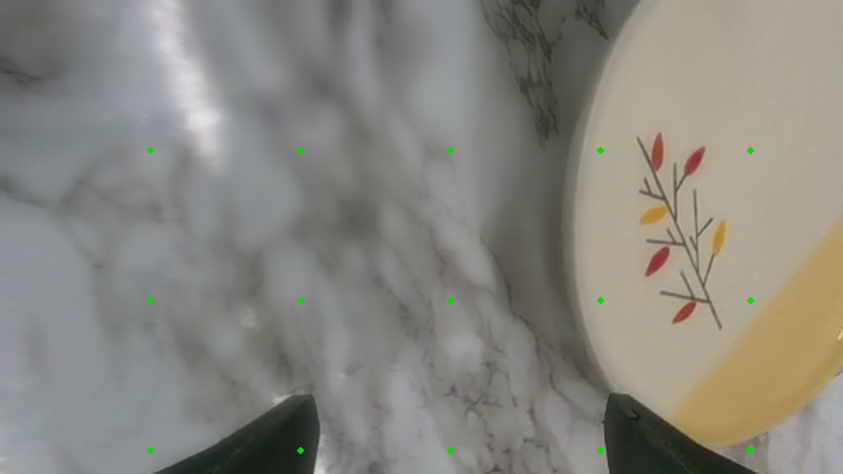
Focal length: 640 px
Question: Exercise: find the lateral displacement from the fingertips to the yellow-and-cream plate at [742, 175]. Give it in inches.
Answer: right: 4.5 inches

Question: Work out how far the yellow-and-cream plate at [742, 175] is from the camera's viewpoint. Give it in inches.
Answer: about 10.5 inches

